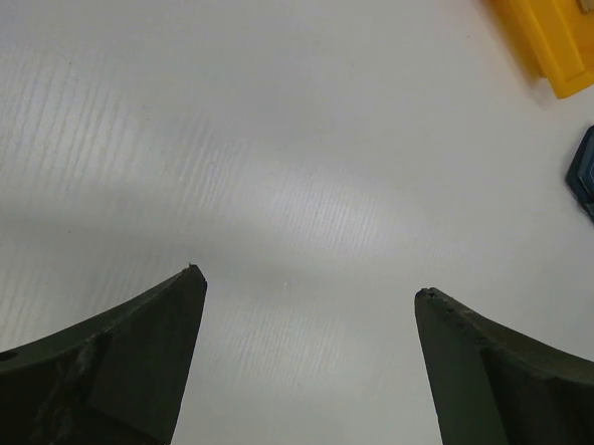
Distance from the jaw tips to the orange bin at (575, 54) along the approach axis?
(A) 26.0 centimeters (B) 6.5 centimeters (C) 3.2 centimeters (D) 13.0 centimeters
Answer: A
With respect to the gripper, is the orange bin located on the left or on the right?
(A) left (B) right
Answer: B
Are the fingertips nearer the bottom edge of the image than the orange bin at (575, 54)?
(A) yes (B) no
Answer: A
